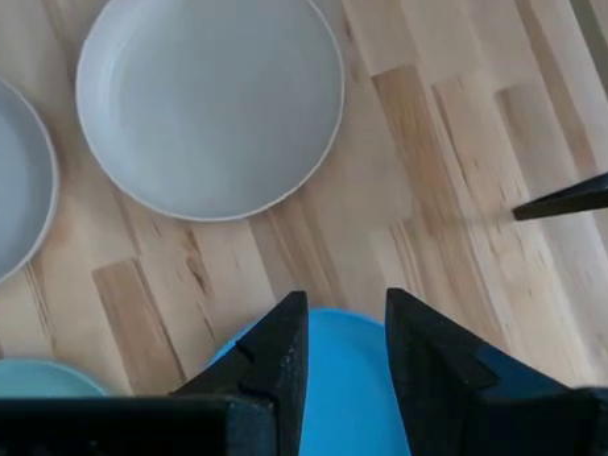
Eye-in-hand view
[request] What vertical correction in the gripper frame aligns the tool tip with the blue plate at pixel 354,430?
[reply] down: 20.4 centimetres
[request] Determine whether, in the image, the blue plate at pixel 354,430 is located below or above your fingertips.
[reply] below
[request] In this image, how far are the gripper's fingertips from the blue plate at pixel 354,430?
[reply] 26.4 centimetres
